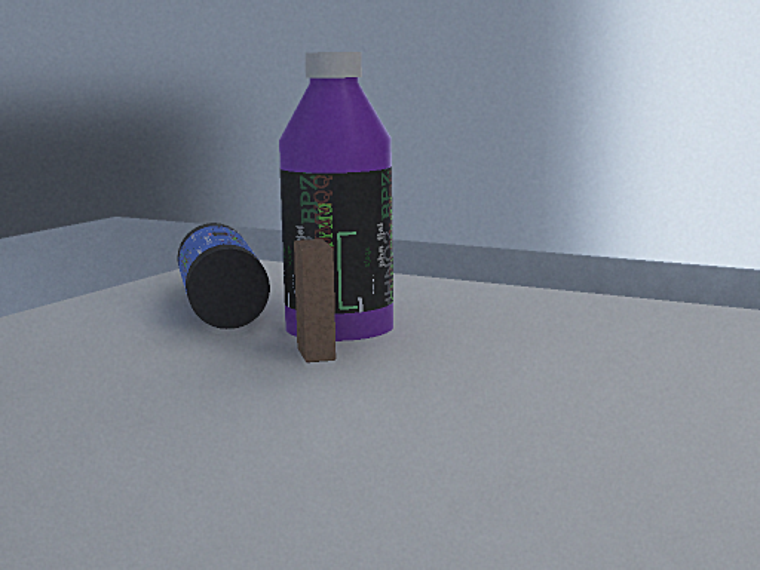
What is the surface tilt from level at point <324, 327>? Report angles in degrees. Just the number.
90
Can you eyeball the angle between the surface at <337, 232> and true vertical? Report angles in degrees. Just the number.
0
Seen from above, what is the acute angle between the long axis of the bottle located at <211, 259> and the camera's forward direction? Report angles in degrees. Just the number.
14
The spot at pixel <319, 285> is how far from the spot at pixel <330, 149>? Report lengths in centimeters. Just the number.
7.4
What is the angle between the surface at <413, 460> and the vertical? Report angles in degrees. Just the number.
90
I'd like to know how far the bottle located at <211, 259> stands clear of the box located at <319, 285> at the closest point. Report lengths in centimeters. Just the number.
5.3
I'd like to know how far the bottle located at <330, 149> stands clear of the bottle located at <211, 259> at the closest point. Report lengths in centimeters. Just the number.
0.9
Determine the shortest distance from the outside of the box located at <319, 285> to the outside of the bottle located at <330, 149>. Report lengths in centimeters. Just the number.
1.2
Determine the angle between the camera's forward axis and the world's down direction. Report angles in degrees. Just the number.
78
